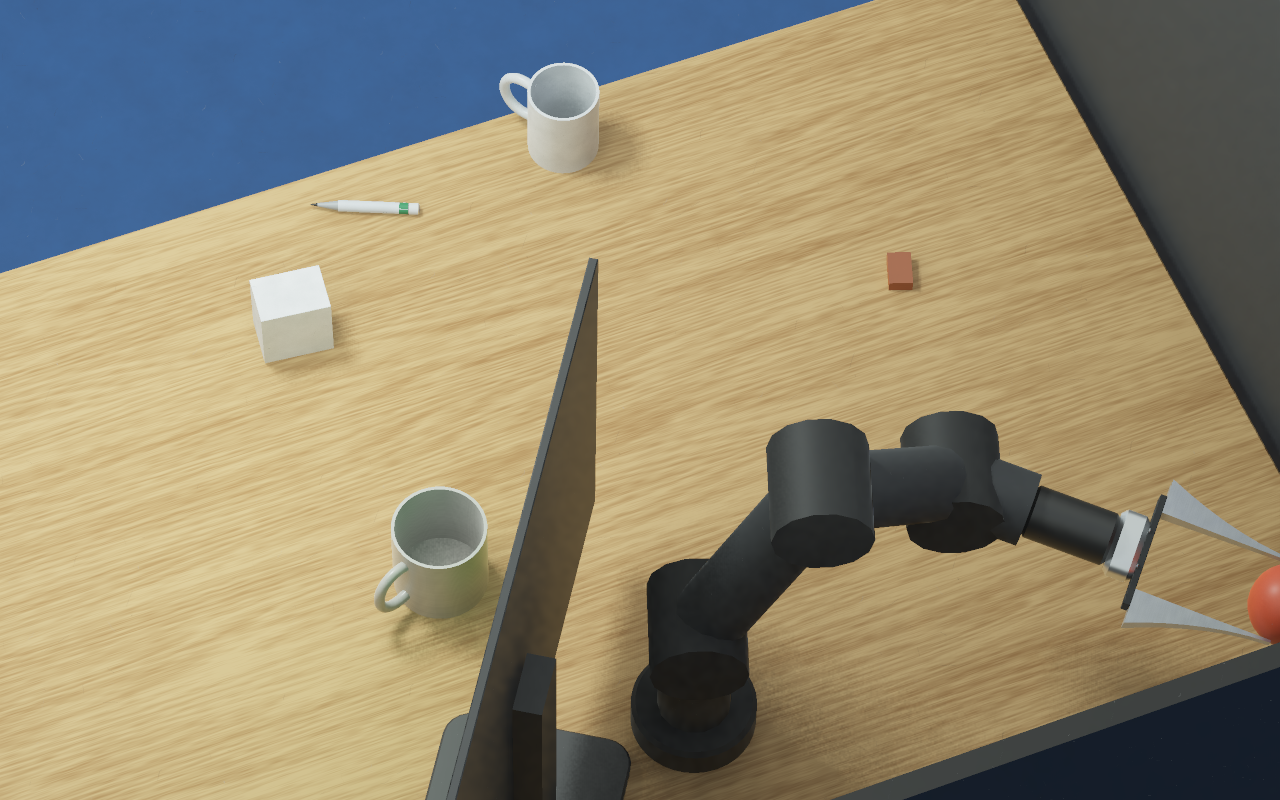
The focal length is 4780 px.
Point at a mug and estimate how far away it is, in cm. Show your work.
Location: (437, 554)
Endpoints: (427, 616), (442, 487)
Apparent span = √((442 − 427)² + (616 − 487)²) = 130 px
Physical span ≈ 11.7 cm
Distance from the camera = focal length × physical span / apparent span = 4780 × 11.7 / 130 = 430.2 cm
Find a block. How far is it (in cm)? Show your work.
Location: (291, 314)
Endpoints: (283, 273), (300, 354)
Apparent span = √((300 − 283)² + (354 − 273)²) = 83 px
Physical span ≈ 8.1 cm
Distance from the camera = focal length × physical span / apparent span = 4780 × 8.1 / 83 = 466.5 cm
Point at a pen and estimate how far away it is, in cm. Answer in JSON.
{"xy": [371, 207], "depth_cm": 454.4}
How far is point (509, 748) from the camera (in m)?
3.98
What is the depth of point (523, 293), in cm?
450.5
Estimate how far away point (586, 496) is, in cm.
421.5
